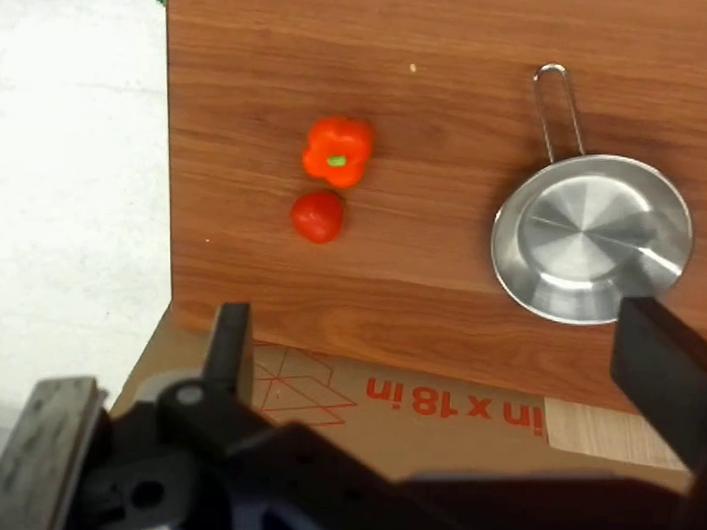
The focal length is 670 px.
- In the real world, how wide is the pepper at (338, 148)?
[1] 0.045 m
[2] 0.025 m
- 1
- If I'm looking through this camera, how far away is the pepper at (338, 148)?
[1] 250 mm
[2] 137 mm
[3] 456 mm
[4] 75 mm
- 3
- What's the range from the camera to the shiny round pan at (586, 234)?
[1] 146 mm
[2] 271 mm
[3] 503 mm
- 3
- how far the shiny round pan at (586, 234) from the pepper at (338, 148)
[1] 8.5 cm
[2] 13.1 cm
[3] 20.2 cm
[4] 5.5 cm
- 3
